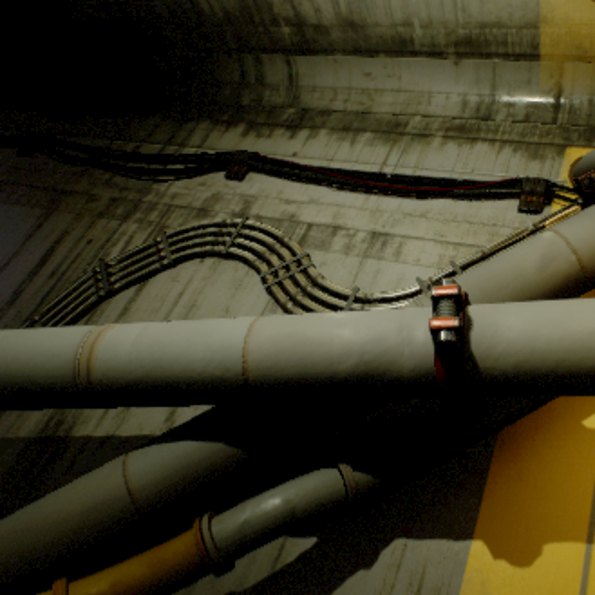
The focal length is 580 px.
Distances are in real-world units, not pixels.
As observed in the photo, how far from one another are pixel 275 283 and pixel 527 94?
9.97 ft

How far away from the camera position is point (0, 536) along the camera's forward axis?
12.2ft

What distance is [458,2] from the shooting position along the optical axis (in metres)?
4.94

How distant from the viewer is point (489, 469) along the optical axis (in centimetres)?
360

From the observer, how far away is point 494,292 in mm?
3464

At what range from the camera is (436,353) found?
279 cm

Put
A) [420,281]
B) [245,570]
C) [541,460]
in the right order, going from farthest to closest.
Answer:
1. [420,281]
2. [245,570]
3. [541,460]

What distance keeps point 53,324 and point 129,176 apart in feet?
6.15

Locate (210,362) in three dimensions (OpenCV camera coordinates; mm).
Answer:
(-437, 339, 3324)

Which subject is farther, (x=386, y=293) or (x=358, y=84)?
(x=358, y=84)

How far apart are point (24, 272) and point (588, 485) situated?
5454mm

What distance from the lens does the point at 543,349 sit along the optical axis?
266 centimetres

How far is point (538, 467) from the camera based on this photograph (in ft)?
11.5

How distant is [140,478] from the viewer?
362 centimetres

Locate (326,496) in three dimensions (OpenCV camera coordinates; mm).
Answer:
(187, 1086, 3301)

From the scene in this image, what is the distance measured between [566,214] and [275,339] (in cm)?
273

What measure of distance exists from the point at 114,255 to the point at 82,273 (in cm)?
33

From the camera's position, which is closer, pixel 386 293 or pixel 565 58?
pixel 386 293

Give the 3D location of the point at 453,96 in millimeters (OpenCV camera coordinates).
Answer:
(1600, -2070, 5625)

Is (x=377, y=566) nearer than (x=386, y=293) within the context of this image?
Yes

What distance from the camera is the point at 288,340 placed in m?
3.18

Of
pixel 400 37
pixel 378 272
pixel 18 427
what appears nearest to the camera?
pixel 378 272

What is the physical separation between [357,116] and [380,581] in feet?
14.5
